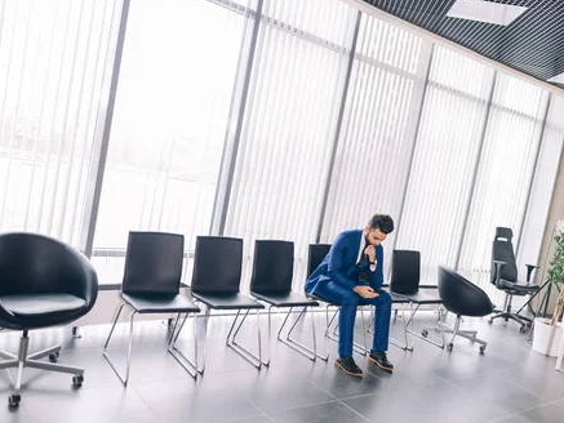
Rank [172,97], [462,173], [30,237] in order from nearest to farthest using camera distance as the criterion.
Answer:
1. [30,237]
2. [172,97]
3. [462,173]

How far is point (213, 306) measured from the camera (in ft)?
12.5

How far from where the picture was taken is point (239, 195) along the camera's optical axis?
4911mm

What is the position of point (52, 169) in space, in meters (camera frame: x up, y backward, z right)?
(0.32, -3.92, -1.73)

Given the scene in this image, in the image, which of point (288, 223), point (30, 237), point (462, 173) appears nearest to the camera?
point (30, 237)

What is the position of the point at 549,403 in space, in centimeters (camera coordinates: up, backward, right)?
(-167, -413, 232)

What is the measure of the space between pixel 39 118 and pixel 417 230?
14.9 ft

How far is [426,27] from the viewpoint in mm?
5675

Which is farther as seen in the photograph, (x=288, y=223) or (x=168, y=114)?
(x=288, y=223)

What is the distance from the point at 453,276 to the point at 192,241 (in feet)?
8.90

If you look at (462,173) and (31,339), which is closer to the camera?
(31,339)

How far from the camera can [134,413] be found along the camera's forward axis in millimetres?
3046

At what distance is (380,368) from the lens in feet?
14.4

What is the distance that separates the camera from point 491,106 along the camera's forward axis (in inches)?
270

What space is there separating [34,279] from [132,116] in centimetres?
151

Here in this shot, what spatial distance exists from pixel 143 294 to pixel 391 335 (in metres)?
2.83

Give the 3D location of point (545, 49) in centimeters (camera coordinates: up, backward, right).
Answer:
(190, -558, 308)

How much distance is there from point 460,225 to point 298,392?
419 centimetres

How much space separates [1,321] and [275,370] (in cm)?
198

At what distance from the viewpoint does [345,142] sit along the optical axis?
5.58 meters

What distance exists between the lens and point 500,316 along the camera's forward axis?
6.84 meters

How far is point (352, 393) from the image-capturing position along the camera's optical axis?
3759 mm

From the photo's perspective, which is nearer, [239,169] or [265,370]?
[265,370]
